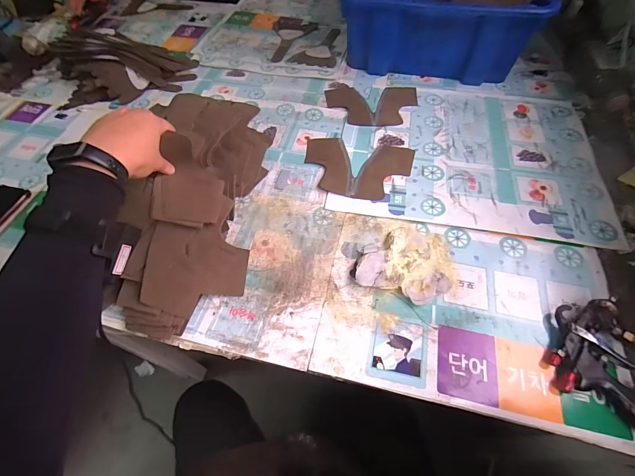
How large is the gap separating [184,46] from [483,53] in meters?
0.756

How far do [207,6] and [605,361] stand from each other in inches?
50.07

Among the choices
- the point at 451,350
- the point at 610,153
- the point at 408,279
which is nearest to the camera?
the point at 451,350

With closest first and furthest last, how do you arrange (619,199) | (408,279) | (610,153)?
1. (408,279)
2. (619,199)
3. (610,153)

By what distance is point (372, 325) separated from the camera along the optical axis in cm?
42.4

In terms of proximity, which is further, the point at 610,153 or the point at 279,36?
the point at 279,36

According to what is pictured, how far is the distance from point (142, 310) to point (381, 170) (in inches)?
17.25

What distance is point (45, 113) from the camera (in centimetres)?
72.5

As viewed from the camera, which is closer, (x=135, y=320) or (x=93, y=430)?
(x=135, y=320)

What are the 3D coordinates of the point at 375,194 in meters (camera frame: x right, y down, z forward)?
(0.100, -0.074, 0.551)

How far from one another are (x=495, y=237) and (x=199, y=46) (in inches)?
33.44

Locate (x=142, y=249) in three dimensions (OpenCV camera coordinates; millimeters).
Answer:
(-232, 15, 424)

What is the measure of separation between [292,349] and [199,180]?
262 millimetres

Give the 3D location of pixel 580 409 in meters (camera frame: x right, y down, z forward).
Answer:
(0.299, 0.195, 0.363)

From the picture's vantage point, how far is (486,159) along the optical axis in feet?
1.914

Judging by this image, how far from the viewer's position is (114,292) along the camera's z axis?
0.437m

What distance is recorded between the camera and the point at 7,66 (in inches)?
30.10

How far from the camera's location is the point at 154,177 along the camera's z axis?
0.444m

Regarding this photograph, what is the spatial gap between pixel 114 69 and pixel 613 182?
1013mm

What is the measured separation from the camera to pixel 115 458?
3.143ft

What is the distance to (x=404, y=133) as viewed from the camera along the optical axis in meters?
0.634

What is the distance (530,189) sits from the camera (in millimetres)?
540

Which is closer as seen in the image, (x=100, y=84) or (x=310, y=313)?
(x=310, y=313)
